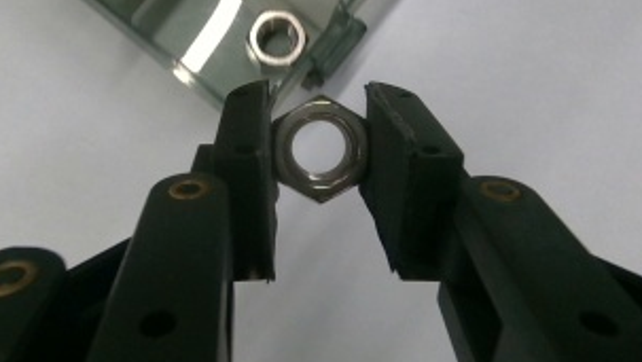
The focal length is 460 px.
Quick one: depth of the steel hex nut located at 321,149? No need to be exact. about 183 millimeters
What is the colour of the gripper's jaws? Black
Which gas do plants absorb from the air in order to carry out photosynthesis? Carbon dioxide
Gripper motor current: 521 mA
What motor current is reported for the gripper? 521 mA
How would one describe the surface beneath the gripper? It is a plain, pale surface with a whitish-grey appearance.
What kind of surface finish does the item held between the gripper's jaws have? It has a shiny, metallic finish.
